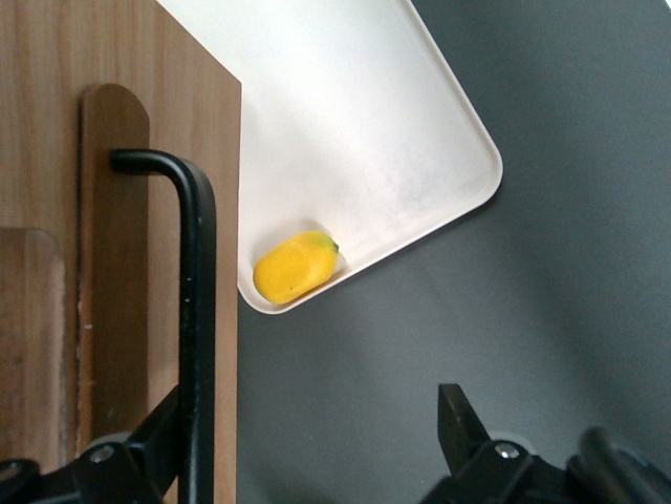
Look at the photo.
By how much does the camera's distance to the point at column 458, row 189 exceed its distance to the point at column 153, row 50? Answer in a sentence.
Seen from the camera, the point at column 458, row 189 lies further off than the point at column 153, row 50 by about 7.8 inches.

Measure the straight-line distance from the point at column 153, row 50 to the point at column 308, row 254. Answer in a sentence.
A string stretched from the point at column 153, row 50 to the point at column 308, row 254 would measure 8.2 inches.

What's the distance to the point at column 308, row 254 from the camera position? Answer in a sentence.
From the viewpoint of this photo, the point at column 308, row 254 is 13.5 inches away.

What's the distance from my viewpoint to the point at column 427, row 25? Answer in a sentence.
From the lens, the point at column 427, row 25 is about 13.9 inches away.

What distance separates the point at column 330, row 171 from the camera? Answer in a sentence.
Measured from the camera, the point at column 330, row 171 is 14.9 inches away.

How far is the point at column 628, row 371 to the point at column 427, row 25? Answer in a sentence.
The distance of the point at column 628, row 371 from the point at column 427, row 25 is about 13.5 inches.

Please estimate how far the point at column 525, row 83 lies from the point at column 330, row 171. Answer in a sentence.
The point at column 525, row 83 and the point at column 330, row 171 are 7.2 inches apart.

In this photo, does the point at column 628, row 371 lie less than 6 inches from the point the shot was taken from?
no

